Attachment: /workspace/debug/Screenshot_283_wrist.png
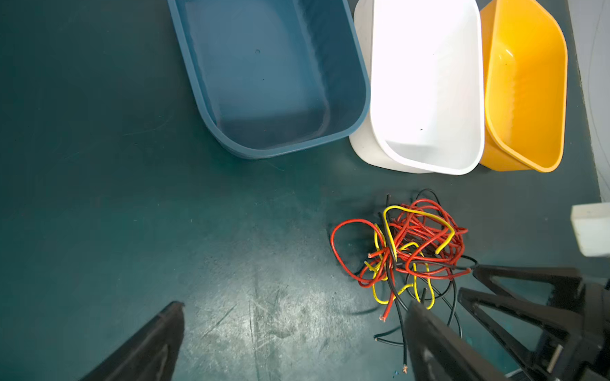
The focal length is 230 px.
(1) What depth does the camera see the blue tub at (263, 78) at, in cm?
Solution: 25.6 centimetres
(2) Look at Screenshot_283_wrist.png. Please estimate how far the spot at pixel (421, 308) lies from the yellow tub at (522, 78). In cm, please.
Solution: 51.9 centimetres
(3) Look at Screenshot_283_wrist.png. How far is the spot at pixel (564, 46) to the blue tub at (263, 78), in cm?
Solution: 47.6 centimetres
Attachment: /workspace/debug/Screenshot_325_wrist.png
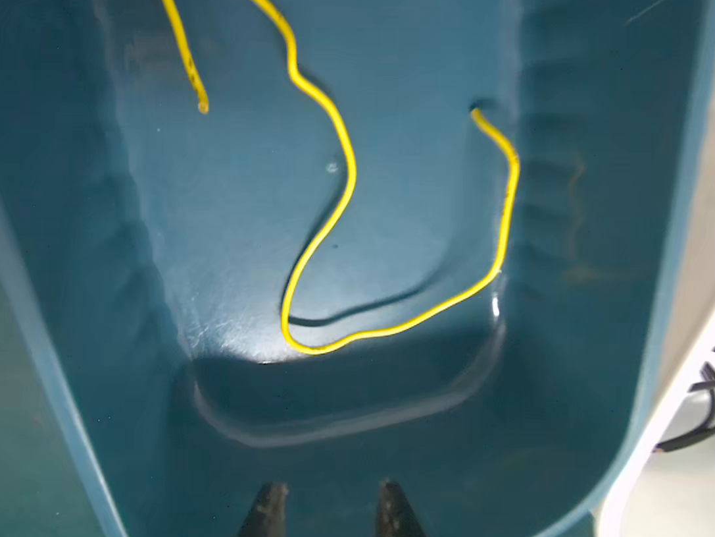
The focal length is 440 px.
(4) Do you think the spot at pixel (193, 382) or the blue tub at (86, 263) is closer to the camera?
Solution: The blue tub at (86, 263)
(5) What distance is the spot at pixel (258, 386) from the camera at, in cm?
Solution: 18.2 centimetres
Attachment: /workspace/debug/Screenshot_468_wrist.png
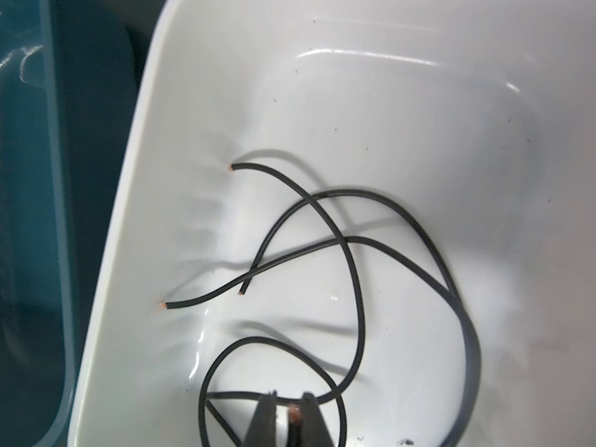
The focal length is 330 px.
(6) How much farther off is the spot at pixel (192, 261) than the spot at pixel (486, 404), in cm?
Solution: 3.4 centimetres
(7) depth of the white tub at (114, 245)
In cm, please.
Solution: 12.8 centimetres
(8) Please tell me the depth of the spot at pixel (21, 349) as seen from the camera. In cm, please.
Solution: 23.3 centimetres
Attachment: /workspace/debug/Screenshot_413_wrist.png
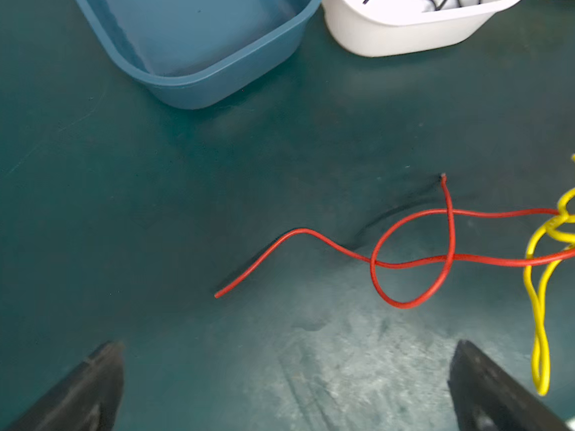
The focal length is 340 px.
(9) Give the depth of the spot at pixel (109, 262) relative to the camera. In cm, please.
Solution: 25.3 centimetres
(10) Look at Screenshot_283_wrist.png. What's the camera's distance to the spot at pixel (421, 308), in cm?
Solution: 9.0 centimetres
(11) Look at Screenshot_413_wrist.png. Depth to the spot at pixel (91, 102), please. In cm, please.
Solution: 26.6 centimetres
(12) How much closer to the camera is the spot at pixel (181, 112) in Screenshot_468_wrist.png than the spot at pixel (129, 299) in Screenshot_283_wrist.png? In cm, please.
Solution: 6.2 centimetres
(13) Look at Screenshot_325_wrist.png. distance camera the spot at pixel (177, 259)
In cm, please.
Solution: 15.6 centimetres
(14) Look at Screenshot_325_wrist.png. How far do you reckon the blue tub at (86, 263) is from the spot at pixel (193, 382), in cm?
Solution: 7.3 centimetres
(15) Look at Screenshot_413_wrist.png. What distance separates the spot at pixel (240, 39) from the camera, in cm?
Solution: 27.8 centimetres
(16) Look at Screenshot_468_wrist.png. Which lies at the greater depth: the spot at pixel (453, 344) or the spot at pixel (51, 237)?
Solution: The spot at pixel (51, 237)
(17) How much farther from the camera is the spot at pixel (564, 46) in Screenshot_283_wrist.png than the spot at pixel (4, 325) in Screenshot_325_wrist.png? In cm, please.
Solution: 22.3 centimetres
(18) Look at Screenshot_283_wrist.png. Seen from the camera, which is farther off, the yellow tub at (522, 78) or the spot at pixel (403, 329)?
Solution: The yellow tub at (522, 78)
